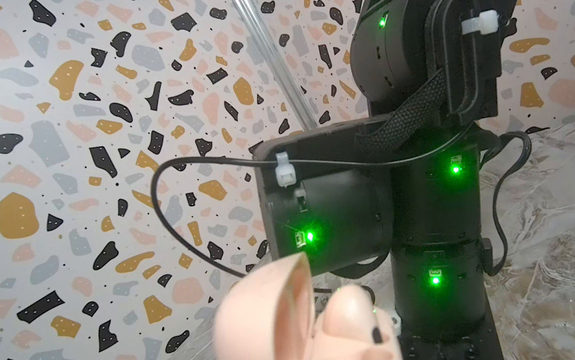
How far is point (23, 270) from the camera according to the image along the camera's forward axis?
62.3 centimetres

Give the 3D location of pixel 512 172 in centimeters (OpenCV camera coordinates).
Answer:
(36.6, -1.0, 50.9)

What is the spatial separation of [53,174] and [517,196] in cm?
74.4

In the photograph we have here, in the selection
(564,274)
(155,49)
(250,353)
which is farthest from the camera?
(155,49)

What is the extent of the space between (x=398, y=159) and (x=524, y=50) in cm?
61.8

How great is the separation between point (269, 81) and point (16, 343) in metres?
0.702

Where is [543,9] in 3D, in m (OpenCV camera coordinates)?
(0.452, -0.282, 0.550)

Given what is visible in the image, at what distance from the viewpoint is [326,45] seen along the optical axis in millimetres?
884

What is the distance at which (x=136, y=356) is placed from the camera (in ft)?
2.254

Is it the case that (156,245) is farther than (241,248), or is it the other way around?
(241,248)

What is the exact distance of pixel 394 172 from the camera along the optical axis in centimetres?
17.8

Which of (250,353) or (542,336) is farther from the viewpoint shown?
(542,336)

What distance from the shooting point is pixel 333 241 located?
16.0cm

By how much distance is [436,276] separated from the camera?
182 millimetres

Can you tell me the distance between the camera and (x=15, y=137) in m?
0.647

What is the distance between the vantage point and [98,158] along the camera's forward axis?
2.333 ft

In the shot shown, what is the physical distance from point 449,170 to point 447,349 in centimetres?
9.6

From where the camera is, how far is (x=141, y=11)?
2.640ft

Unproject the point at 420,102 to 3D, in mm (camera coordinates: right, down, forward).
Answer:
(65, -35, 161)

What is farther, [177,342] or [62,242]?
[177,342]

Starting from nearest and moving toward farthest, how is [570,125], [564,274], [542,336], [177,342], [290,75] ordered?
[542,336], [564,274], [570,125], [177,342], [290,75]

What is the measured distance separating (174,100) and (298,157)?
27.88 inches

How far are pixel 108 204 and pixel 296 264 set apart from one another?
69.8cm
